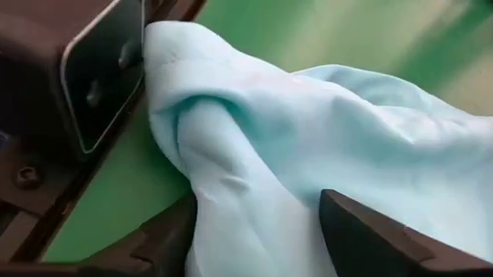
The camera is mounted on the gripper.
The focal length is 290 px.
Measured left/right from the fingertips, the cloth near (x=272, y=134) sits 5 millimeters right.
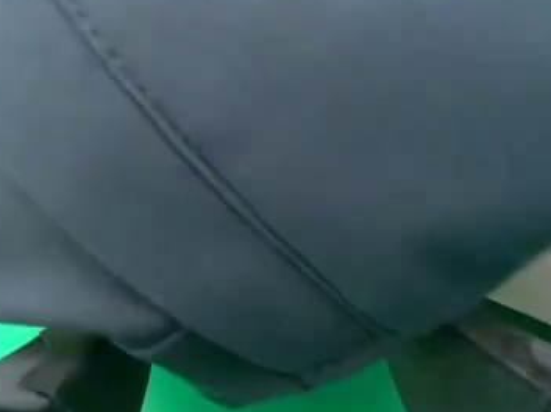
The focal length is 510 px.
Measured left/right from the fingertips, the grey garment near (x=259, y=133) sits 7 millimeters left.
